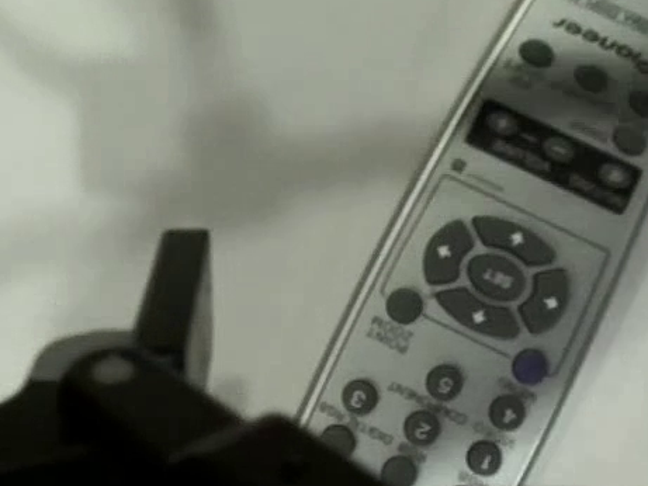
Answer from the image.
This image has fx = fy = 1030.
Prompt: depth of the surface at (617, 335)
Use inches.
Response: 9 in

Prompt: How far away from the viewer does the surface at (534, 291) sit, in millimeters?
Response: 211 mm

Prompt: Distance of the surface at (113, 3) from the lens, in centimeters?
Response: 24 cm

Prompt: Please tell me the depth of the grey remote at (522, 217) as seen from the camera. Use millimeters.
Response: 212 mm

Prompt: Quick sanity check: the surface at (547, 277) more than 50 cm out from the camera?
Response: nope

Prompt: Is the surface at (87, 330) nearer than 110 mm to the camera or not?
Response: nope

